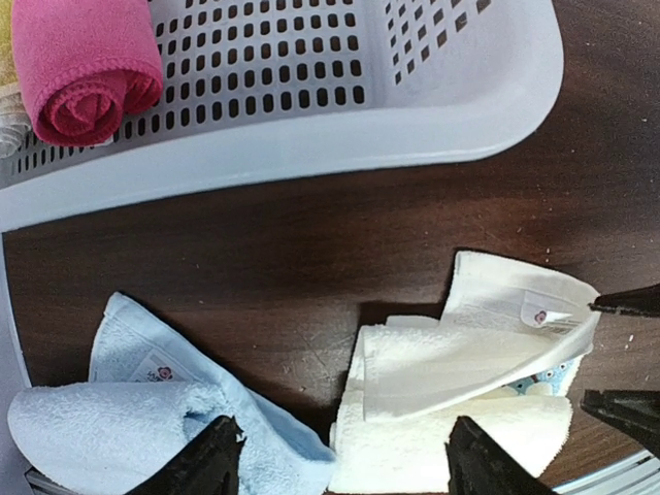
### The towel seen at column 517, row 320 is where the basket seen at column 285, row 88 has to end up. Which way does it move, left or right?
right

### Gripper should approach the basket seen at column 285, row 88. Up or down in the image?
up

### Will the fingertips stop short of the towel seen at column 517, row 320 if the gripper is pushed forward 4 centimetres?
yes

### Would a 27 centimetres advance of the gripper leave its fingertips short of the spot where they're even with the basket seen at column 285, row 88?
no

